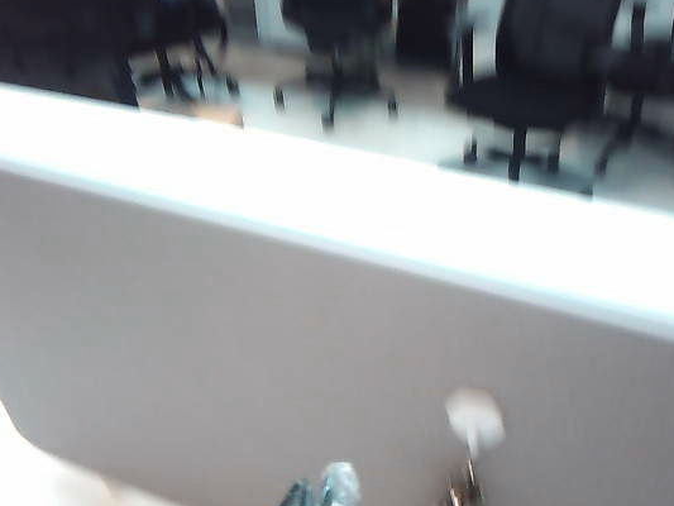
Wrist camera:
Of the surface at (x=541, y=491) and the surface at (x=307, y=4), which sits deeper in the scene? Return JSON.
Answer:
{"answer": "surface at (x=307, y=4)"}
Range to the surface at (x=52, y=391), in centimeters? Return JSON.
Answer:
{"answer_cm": 48.1}
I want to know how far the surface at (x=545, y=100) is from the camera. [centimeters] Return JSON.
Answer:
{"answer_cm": 211.0}
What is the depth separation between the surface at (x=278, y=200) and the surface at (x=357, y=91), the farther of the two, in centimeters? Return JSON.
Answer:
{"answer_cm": 280.4}
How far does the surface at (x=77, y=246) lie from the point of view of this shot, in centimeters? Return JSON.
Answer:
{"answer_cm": 35.1}
